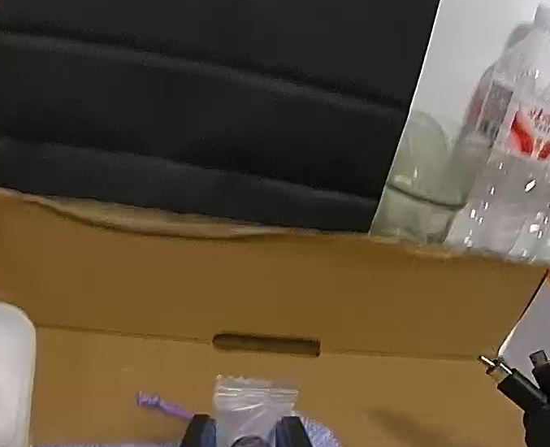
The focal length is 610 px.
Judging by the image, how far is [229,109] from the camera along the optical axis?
35.1cm

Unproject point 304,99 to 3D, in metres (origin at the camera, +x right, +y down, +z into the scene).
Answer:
(0.017, -0.073, 0.353)

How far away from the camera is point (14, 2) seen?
11.87 inches

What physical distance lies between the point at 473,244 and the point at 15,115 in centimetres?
36.5

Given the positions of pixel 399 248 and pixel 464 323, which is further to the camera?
pixel 464 323

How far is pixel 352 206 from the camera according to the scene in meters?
0.384

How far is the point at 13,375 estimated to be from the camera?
142 millimetres

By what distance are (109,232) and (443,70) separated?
32.4 cm

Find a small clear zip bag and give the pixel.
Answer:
[256, 405]

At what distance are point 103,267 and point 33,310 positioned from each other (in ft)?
0.141

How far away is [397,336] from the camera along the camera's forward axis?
332 mm

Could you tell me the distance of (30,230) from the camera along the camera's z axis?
26.1 centimetres

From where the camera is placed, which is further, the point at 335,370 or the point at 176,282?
the point at 335,370

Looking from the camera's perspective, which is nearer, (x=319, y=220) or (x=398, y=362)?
(x=398, y=362)

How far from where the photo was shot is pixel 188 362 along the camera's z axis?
0.289 m

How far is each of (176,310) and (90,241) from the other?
0.056m

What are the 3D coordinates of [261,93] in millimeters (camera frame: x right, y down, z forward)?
(-8, -76, 349)

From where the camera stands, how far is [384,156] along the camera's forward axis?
1.217 feet
